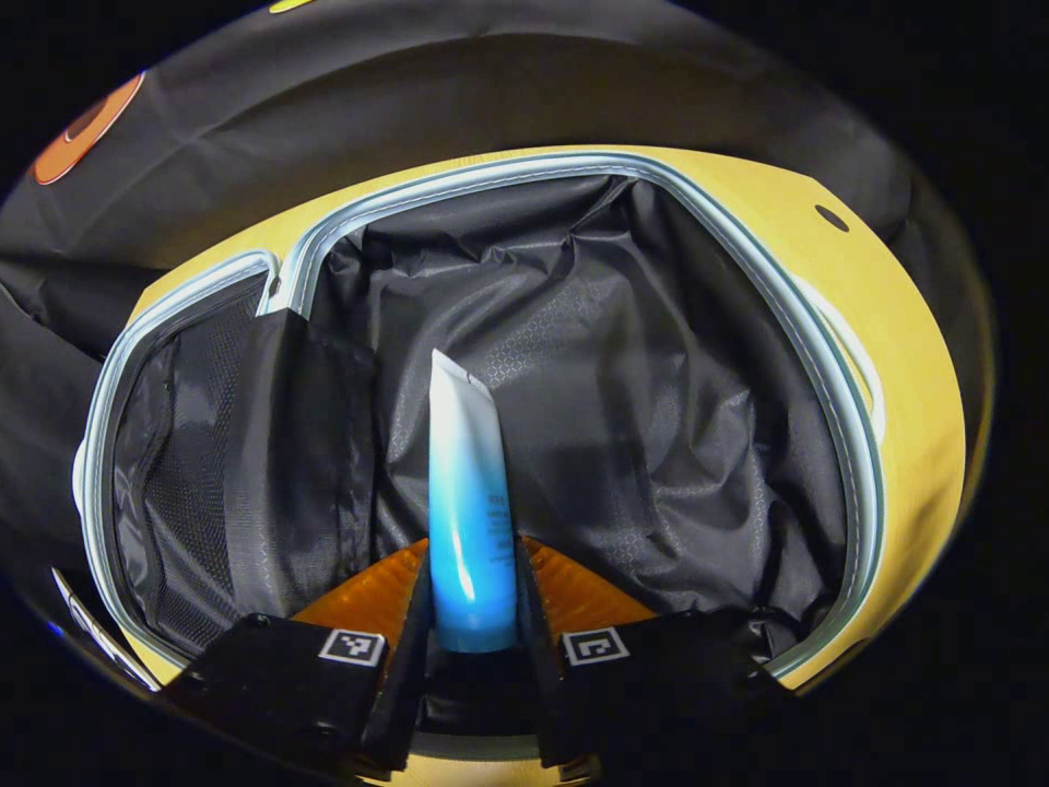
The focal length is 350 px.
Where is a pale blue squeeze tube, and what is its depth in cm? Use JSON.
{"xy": [468, 493], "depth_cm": 12.4}
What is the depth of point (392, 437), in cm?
18.4
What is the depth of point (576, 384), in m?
0.182
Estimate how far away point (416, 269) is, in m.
0.217
